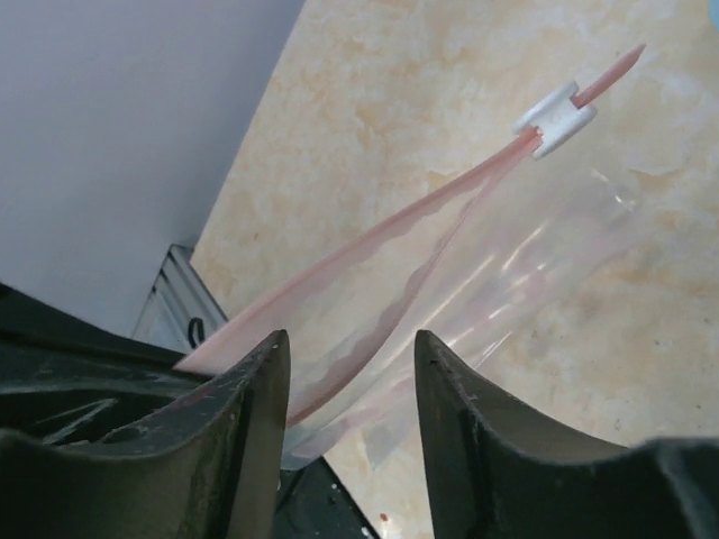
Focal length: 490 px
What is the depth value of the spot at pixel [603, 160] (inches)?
around 11.6 inches
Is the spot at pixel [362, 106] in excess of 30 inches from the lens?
no
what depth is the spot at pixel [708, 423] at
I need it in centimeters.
around 23.4 centimeters
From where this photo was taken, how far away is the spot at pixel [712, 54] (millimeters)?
around 264 millimeters
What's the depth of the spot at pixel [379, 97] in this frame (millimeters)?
around 450 millimeters
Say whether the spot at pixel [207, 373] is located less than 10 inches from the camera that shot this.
yes
